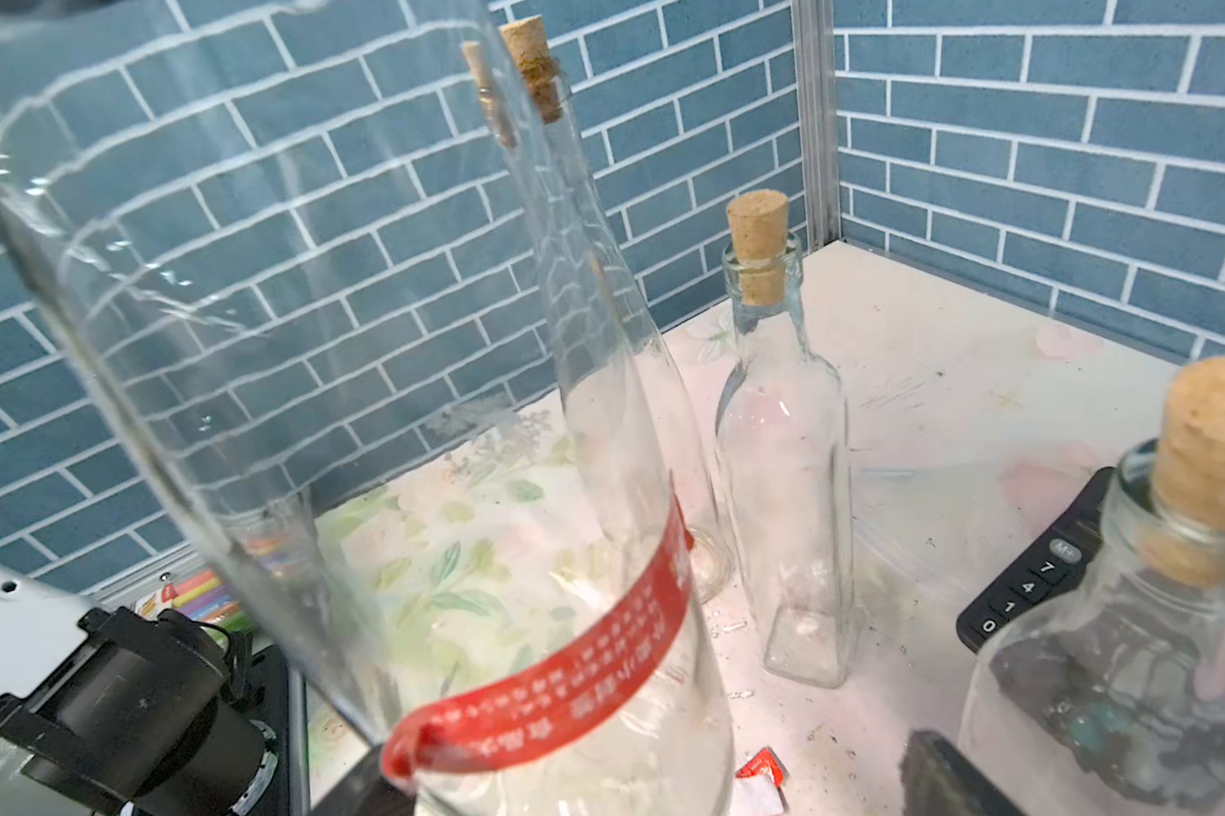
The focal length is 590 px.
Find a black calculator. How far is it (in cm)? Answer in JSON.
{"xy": [1046, 570], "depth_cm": 36.1}
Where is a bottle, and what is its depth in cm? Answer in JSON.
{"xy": [782, 424], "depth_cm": 25.9}
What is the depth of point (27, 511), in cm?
54.5
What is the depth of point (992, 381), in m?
0.521
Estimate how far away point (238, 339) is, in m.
0.071
